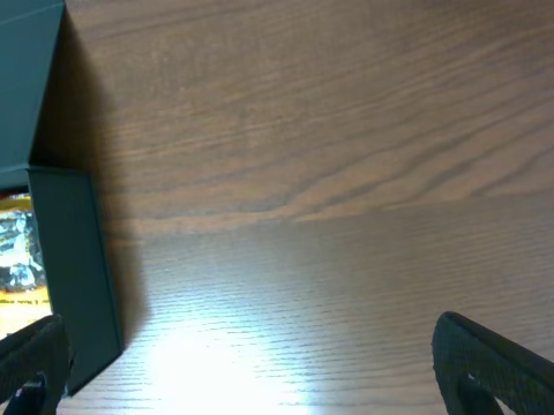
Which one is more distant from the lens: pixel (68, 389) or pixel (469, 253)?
pixel (469, 253)
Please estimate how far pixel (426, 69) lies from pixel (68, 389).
around 37.0 centimeters
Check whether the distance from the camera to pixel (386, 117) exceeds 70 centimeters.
no
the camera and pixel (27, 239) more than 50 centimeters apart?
no
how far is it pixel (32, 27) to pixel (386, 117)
around 33.6 centimeters
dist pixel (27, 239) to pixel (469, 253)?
around 36.4 centimeters
